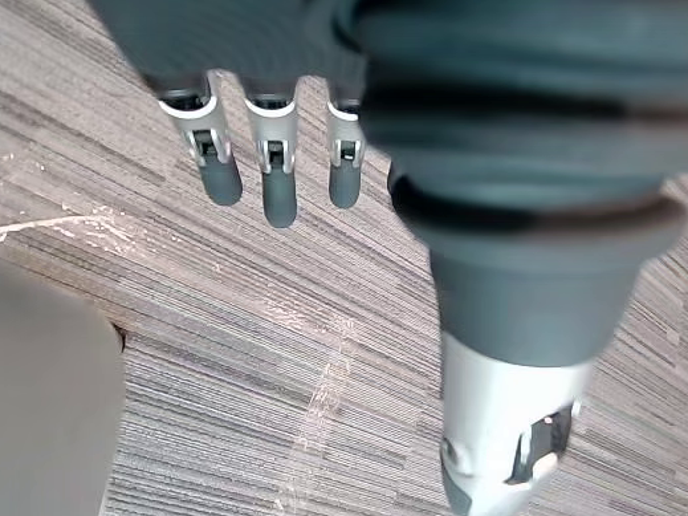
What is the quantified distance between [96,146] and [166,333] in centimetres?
25.2

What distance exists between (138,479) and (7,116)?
0.465 metres

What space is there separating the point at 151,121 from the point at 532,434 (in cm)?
60.2

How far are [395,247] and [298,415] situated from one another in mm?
334

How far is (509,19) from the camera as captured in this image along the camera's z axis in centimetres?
5.3

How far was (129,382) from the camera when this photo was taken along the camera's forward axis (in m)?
0.502

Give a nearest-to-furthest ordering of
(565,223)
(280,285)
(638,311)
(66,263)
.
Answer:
(565,223)
(66,263)
(280,285)
(638,311)

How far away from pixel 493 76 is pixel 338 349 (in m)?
0.616

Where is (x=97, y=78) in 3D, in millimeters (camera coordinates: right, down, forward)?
(-315, -227, 534)

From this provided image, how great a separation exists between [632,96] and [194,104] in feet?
0.367

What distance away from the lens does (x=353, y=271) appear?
67.9 centimetres

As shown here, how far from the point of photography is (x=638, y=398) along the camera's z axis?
100.3 cm

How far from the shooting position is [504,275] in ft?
0.223

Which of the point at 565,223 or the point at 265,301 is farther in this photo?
the point at 265,301

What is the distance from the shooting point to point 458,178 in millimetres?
65

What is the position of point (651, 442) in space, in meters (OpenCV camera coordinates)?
(0.806, 0.483, 1.003)

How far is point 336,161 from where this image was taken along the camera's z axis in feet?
0.503

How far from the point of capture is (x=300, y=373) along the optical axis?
24.08 inches

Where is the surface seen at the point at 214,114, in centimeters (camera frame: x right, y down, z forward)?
(-4.3, -4.7, 13.6)

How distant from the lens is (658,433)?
40.35 inches

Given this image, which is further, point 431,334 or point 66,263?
point 431,334

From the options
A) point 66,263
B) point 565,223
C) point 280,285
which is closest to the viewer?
point 565,223

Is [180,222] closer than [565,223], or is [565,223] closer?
[565,223]
